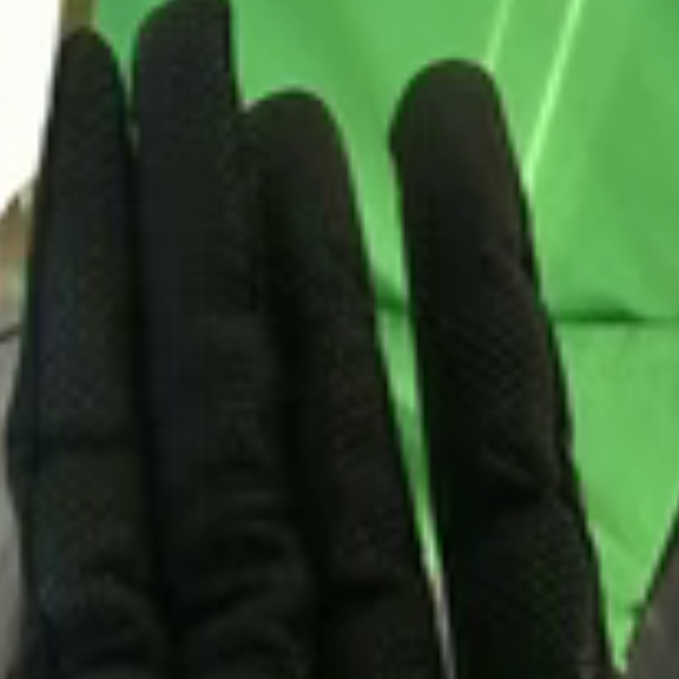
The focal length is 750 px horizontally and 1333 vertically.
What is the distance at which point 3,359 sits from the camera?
2341mm

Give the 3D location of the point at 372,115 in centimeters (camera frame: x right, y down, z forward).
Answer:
(6.0, -23.2, 139.9)

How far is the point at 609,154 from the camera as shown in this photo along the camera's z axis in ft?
4.65

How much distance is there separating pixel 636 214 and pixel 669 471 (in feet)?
1.13

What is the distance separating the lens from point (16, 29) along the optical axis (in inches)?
14.51

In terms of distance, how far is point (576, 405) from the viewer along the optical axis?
1554 millimetres

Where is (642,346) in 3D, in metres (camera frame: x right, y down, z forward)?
(0.618, 0.009, 1.525)

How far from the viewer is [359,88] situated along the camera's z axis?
139.2 cm

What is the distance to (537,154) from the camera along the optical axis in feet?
4.67

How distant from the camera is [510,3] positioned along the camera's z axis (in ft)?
4.46

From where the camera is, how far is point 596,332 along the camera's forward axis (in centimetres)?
152.0

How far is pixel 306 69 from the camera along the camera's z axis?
1387 millimetres

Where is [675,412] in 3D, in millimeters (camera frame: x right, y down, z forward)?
(699, 86, 1551)
